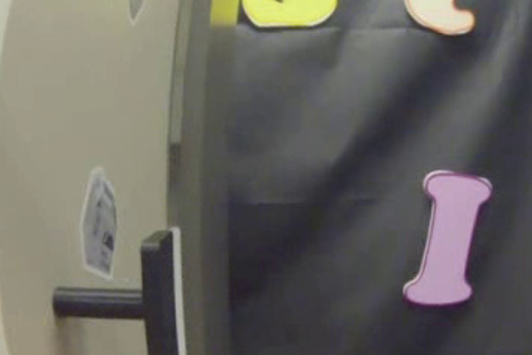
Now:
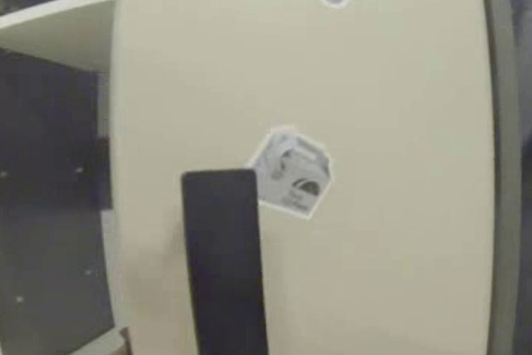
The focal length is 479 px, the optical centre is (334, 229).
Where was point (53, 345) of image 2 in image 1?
out of view
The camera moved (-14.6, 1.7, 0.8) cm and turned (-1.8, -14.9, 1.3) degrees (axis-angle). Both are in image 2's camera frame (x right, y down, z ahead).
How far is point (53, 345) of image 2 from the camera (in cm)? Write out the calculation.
Same point in image 1: out of view, so can't triangulate
Depth by eye ≈ 50.7 cm
